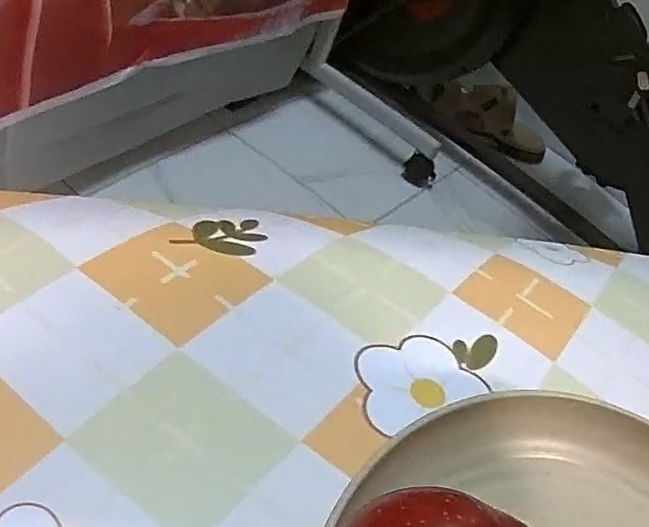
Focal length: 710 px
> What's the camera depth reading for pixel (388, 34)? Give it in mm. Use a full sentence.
The camera sees pixel (388, 34) at a depth of 1232 millimetres.
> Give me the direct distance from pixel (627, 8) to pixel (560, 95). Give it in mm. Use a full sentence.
The distance separating pixel (627, 8) and pixel (560, 95) is roughly 251 millimetres.
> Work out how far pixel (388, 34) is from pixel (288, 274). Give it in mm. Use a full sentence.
distance from pixel (388, 34) to pixel (288, 274) is roughly 1038 millimetres
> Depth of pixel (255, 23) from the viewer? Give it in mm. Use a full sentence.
Pixel (255, 23) is at a depth of 1005 millimetres.
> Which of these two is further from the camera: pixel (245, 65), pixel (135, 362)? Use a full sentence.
Checking pixel (245, 65) against pixel (135, 362), the farther from the camera turns out to be pixel (245, 65).
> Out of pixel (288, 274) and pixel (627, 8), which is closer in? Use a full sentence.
Comparing pixel (288, 274) with pixel (627, 8), the nearer to the camera is pixel (288, 274).
